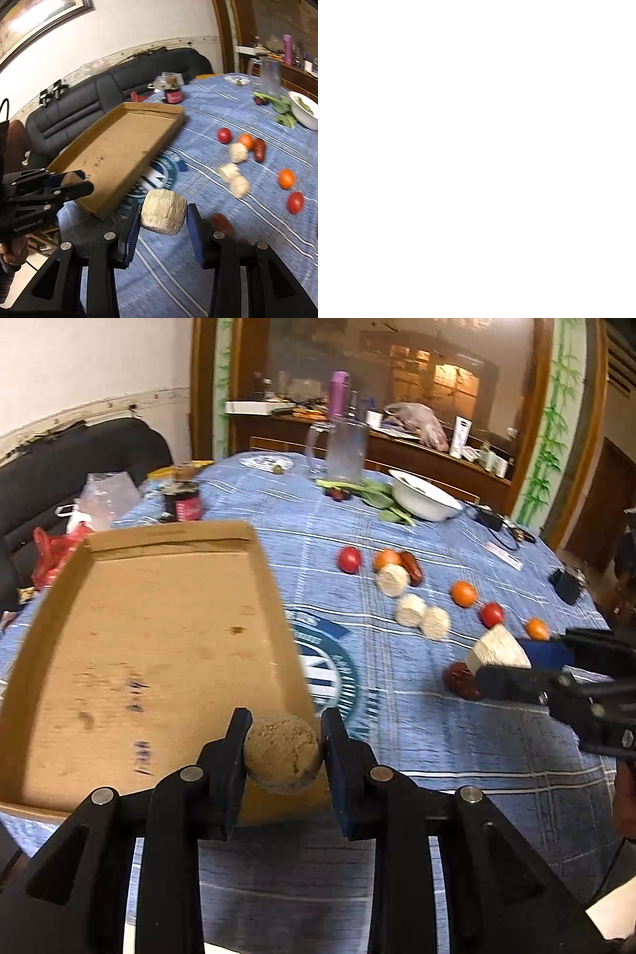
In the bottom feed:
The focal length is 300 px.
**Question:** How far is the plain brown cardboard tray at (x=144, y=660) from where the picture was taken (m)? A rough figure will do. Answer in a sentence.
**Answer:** In this image, the depth of the plain brown cardboard tray at (x=144, y=660) is roughly 0.20 m.

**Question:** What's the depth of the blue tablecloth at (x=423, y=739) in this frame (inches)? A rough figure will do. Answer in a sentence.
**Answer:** From the lens, the blue tablecloth at (x=423, y=739) is about 8 in away.

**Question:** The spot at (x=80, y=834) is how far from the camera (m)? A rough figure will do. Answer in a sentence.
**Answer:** The depth of the spot at (x=80, y=834) is 0.04 m.

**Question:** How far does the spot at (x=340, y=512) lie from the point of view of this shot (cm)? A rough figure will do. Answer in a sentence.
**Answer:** The depth of the spot at (x=340, y=512) is 47 cm.

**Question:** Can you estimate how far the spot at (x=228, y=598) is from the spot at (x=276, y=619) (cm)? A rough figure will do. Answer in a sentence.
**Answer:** From the spot at (x=276, y=619) to the spot at (x=228, y=598) it is 7 cm.

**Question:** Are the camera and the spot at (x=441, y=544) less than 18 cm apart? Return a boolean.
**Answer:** False

